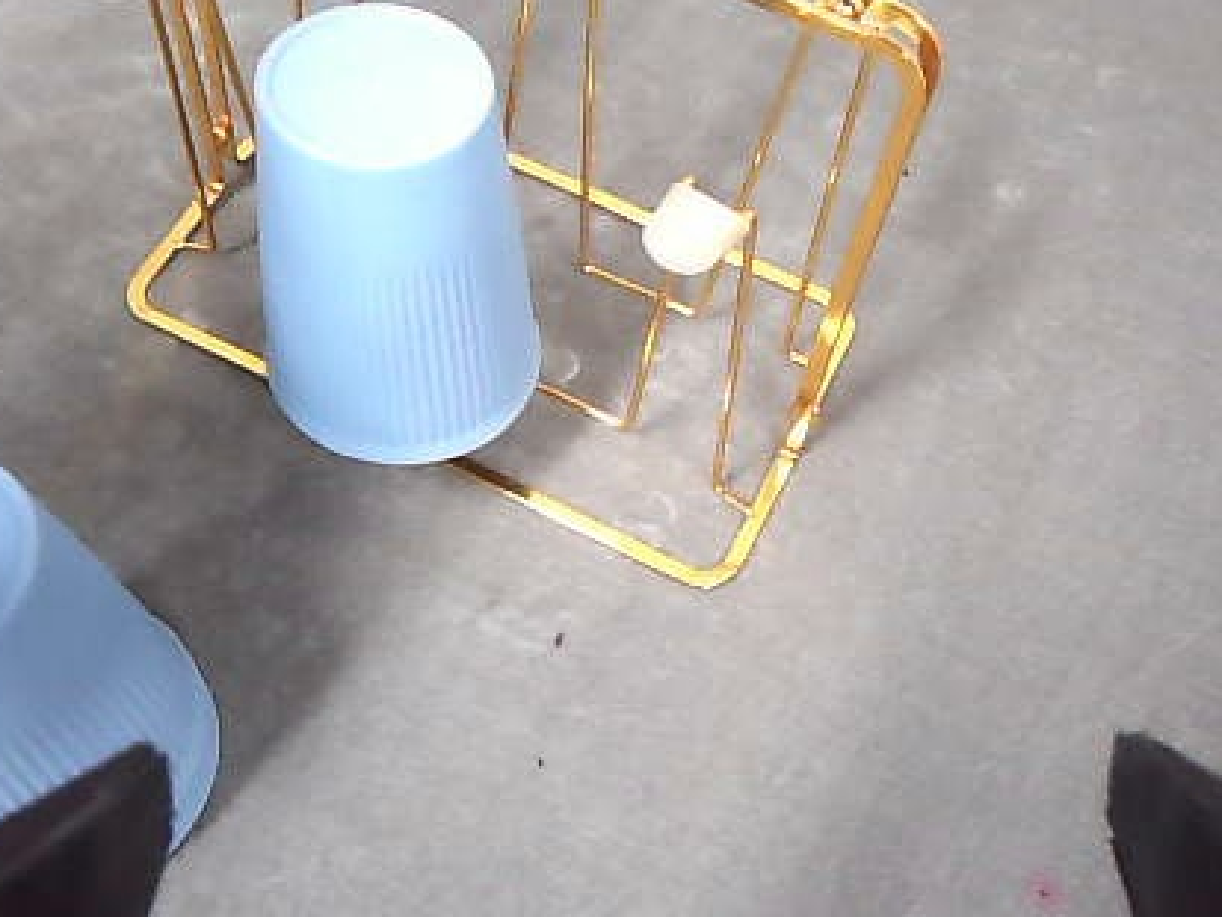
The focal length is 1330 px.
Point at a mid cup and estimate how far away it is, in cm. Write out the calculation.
Location: (383, 246)
Edge pixels: (365, 5), (416, 464)
Span in the image = √((416 - 365)² + (464 - 5)²) = 462 px
True span ≈ 12.3 cm
Distance = focal length · true span / span in the image = 1330 · 12.3 / 462 = 35.4 cm
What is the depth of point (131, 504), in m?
0.422
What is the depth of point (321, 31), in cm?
32.9
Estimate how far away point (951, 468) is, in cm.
45.6
